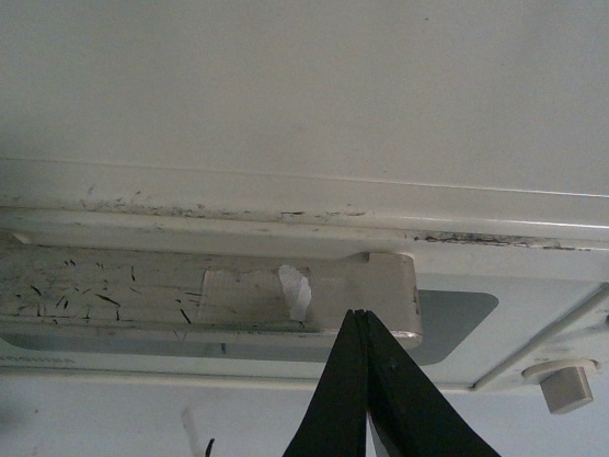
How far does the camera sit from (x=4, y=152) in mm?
111

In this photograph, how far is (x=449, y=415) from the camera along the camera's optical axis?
6.8cm

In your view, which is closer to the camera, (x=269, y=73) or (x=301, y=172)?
(x=301, y=172)

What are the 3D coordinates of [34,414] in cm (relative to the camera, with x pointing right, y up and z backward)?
(-14.9, -10.3, -24.1)

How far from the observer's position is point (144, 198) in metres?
0.11

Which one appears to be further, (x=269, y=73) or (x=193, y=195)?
(x=269, y=73)

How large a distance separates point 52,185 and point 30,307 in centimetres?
3.0

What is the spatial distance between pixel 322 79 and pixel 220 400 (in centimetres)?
19.7

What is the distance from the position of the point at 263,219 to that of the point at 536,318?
0.417 feet

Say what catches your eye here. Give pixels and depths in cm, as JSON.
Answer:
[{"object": "flat bar handle", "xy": [122, 288], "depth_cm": 11.1}]

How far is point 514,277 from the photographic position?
141 millimetres

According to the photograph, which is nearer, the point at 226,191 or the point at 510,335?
the point at 226,191

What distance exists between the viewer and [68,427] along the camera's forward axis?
24.0cm

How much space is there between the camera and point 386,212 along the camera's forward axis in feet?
0.37

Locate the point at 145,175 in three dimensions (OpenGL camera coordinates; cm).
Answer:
(-4.1, 1.3, -11.1)

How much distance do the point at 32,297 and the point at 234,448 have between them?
17.4cm

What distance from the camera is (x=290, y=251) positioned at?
11.8cm

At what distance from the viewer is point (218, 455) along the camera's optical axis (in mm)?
241
